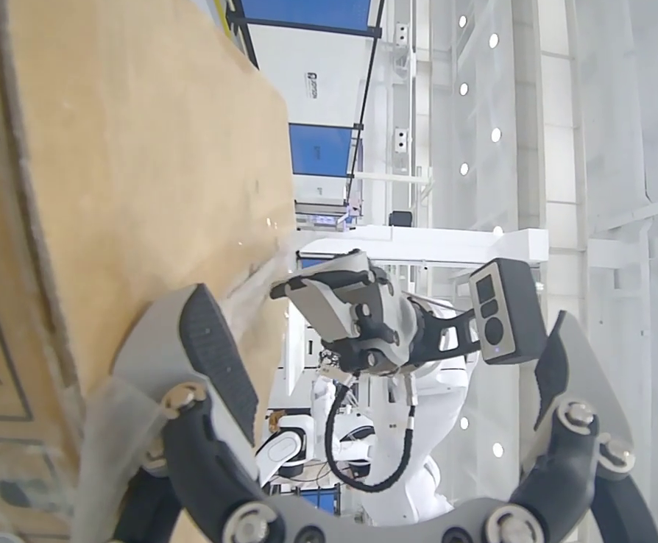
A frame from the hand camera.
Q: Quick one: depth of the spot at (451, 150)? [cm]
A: I'd say 697.7 cm.
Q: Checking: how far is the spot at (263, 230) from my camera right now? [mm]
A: 239 mm.
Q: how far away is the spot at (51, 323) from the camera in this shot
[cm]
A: The depth is 7.2 cm.
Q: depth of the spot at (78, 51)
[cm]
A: The camera is 7.3 cm from the spot at (78, 51).
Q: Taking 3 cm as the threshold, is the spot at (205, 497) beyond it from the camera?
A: Yes
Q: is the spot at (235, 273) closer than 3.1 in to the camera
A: No
